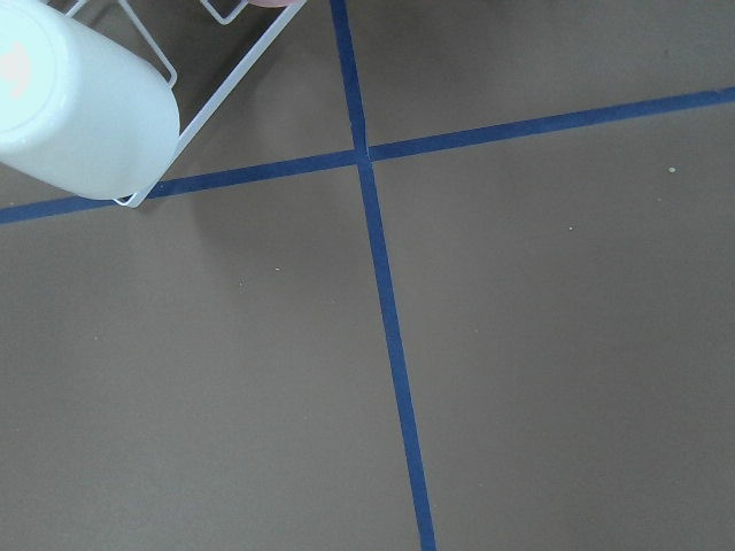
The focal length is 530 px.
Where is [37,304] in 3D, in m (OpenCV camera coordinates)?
(-0.219, 0.017, 0.352)

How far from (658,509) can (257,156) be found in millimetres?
357

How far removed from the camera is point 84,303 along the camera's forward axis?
0.352m

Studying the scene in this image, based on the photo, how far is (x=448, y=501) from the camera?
358 millimetres

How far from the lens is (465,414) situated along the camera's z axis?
356 millimetres

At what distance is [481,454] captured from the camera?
0.357 meters

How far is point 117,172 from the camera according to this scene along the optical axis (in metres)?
0.239

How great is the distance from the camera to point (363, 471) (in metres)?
0.357

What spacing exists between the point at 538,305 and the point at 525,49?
0.549 feet

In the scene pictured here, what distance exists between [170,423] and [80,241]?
0.133 metres

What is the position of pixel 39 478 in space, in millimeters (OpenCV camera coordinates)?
(-220, 134, 357)

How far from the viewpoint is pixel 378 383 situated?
1.166ft

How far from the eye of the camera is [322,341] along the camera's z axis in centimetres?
35.4

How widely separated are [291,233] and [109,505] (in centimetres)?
22.0

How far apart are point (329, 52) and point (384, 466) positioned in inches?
10.85

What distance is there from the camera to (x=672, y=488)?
359 mm

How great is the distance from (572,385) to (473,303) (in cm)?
8.6

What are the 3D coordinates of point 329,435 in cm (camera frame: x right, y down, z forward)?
(-2.6, 10.5, 35.6)
